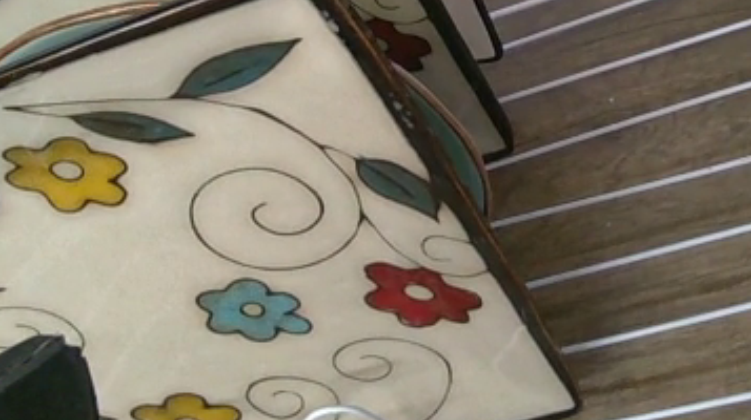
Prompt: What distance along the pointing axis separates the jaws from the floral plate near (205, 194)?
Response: Approx. 128 millimeters.

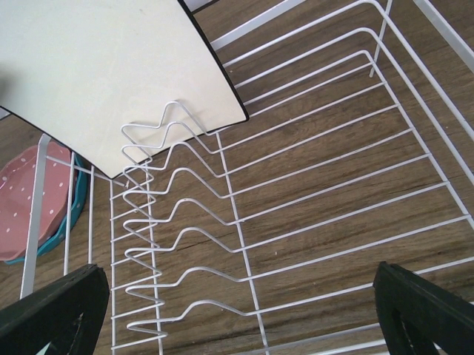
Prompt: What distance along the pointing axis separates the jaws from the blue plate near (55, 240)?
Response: Approx. 257 millimeters.

